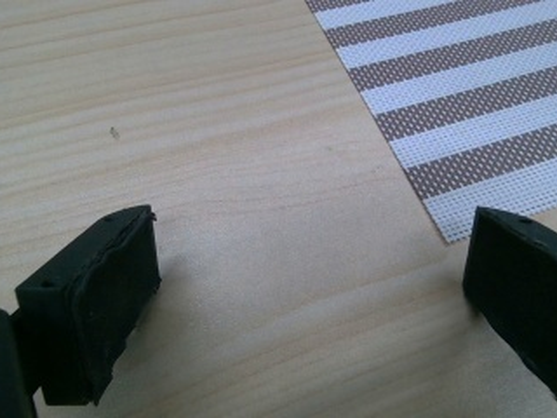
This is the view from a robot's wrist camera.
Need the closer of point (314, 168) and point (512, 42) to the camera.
Point (314, 168), I think.
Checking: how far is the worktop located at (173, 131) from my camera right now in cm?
Its depth is about 13 cm.
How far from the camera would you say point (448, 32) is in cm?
It's about 15 cm away.
